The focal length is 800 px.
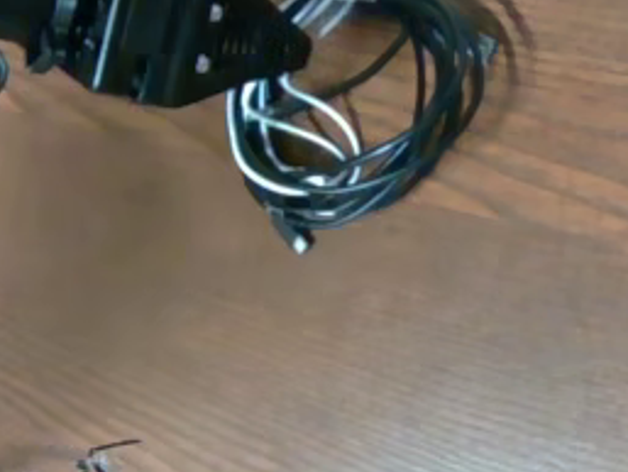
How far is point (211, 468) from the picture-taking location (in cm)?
44.0

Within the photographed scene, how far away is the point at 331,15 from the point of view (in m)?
0.44

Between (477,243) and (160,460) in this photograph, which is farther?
(160,460)

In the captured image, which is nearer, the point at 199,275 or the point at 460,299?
the point at 460,299

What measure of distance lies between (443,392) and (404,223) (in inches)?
3.50

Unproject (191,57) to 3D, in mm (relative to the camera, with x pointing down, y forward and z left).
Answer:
(-70, 331, 45)

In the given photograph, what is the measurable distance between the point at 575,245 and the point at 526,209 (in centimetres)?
3.1

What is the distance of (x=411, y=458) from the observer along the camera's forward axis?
1.251 feet

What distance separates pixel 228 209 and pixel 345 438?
5.86 inches

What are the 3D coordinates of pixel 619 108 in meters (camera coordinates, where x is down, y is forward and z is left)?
(-0.062, 0.362, -0.146)

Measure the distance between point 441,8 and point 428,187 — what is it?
0.09m

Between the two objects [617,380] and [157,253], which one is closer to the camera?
[617,380]

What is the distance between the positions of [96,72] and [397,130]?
160 millimetres

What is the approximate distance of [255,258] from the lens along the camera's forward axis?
17.86 inches

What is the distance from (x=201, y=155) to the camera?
1.605 feet

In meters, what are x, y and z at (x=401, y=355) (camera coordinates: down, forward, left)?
(0.060, 0.396, -0.045)

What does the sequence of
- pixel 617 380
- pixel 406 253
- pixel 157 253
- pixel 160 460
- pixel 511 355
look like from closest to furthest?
pixel 617 380
pixel 511 355
pixel 406 253
pixel 160 460
pixel 157 253

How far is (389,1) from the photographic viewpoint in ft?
1.38

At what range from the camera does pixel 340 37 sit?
0.45m

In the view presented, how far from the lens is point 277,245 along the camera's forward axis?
44.8cm

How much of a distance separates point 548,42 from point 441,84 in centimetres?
5.9

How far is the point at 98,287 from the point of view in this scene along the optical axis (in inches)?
19.98

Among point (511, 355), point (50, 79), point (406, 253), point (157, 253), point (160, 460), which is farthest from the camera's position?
point (50, 79)
